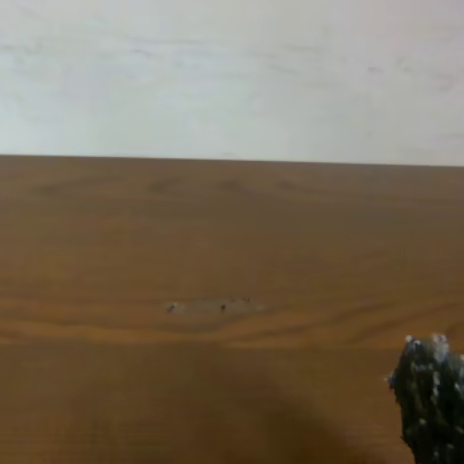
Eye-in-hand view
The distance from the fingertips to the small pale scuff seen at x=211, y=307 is 26.5 cm.
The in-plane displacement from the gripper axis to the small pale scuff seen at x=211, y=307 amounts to 3.4 cm right and 13.3 cm down.
